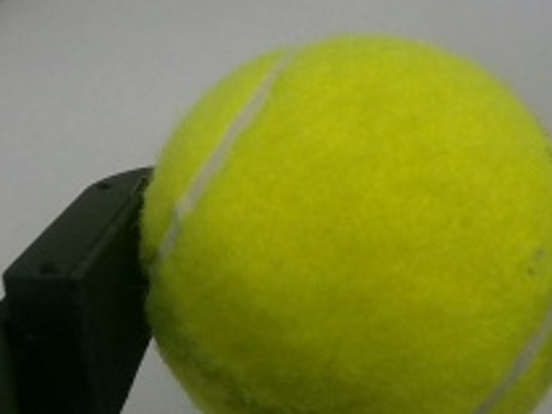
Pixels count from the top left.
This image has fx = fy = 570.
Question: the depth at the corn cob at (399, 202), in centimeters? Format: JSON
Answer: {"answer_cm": null}

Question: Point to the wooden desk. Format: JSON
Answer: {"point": null}

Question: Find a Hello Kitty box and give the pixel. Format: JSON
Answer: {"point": null}

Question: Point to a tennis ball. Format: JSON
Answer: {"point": [364, 258]}

